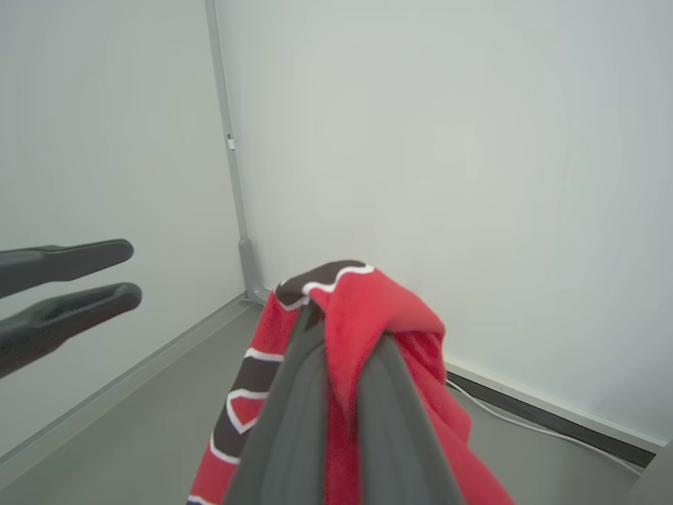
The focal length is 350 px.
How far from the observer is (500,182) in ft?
1.633

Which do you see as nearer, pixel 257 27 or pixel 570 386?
pixel 570 386

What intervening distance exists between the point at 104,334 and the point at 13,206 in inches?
9.66

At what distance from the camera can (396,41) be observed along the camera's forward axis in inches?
20.06

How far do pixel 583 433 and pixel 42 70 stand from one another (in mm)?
951

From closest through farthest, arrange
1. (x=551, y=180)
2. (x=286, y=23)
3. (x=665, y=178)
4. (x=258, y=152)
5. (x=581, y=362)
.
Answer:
(x=665, y=178), (x=551, y=180), (x=581, y=362), (x=286, y=23), (x=258, y=152)

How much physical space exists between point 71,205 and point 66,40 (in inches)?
8.84

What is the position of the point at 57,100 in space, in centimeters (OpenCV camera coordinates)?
(-37.9, -20.7, 45.3)

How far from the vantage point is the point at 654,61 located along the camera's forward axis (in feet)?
1.174

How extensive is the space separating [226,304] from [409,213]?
1.491 ft

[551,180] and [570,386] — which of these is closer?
[551,180]

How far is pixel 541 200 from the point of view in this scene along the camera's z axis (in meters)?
0.475

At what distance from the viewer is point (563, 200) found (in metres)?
0.459

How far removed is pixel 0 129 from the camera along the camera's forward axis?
41.4cm

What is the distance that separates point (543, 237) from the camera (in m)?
0.489

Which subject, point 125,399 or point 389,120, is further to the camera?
point 125,399

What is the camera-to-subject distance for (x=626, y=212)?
423mm

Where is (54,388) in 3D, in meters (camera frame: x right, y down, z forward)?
(-0.449, 0.217, 0.533)

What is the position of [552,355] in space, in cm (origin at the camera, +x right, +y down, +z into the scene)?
(33.7, 16.0, 54.0)

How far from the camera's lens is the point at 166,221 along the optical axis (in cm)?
62.1

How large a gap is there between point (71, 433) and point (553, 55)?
2.990ft

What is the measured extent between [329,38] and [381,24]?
0.096m

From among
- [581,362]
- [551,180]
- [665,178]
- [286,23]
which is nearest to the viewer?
[665,178]
